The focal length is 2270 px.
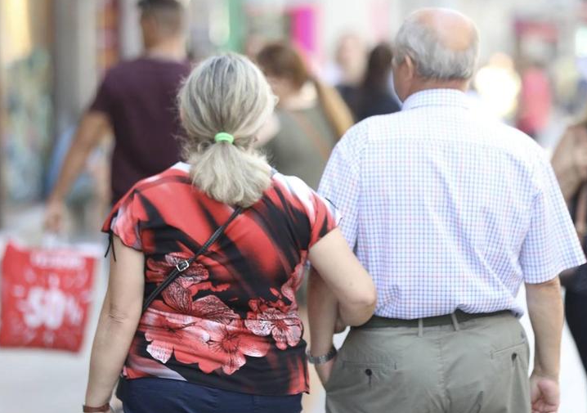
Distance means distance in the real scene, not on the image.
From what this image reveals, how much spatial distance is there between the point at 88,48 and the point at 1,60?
5.53 metres

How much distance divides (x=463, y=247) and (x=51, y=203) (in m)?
4.97

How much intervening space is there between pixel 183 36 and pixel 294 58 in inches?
22.6

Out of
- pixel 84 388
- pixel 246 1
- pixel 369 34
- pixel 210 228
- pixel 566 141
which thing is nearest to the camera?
pixel 210 228

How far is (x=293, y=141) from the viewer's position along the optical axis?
1096cm

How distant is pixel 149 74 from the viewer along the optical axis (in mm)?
10819

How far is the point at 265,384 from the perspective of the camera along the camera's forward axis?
5965 mm

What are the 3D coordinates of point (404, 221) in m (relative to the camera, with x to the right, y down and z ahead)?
(0.31, 0.04, 6.25)

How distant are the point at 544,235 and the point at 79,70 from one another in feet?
61.0

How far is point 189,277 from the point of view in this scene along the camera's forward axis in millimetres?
5804

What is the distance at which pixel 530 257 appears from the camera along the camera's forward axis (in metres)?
6.58

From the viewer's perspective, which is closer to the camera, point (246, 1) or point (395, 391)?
point (395, 391)

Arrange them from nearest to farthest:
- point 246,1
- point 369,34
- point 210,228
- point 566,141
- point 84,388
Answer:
point 210,228, point 566,141, point 84,388, point 246,1, point 369,34

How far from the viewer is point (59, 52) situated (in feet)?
79.9

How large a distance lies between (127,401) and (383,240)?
33.6 inches

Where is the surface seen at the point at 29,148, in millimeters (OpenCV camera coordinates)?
(-2598, -570, 22260)

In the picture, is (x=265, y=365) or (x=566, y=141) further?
(x=566, y=141)

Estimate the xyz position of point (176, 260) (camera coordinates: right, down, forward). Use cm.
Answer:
(-30, 14, 580)

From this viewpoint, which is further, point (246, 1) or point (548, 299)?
point (246, 1)

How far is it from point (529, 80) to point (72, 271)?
22842 mm

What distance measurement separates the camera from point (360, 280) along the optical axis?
6036 mm

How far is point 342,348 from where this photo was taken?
6606mm

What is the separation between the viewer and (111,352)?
235 inches
